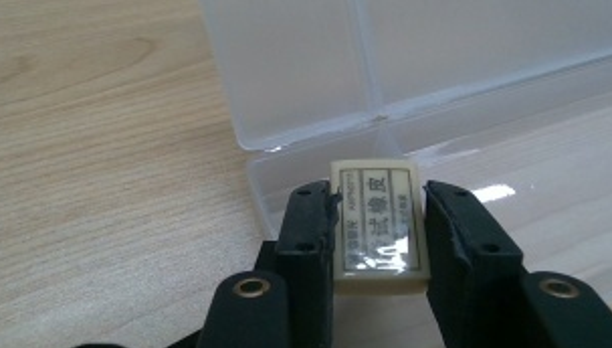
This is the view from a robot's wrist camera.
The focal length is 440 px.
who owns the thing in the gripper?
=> I can't tell who owns it from a photo.
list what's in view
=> A small labelled eraser, black gripper fingers, a clear plastic box and a wood-grain surface.
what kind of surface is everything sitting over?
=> It's a light wood-grain surface, likely a tabletop.
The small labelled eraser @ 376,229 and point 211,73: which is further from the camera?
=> Point 211,73
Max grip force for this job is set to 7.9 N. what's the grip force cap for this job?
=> 7.9 N
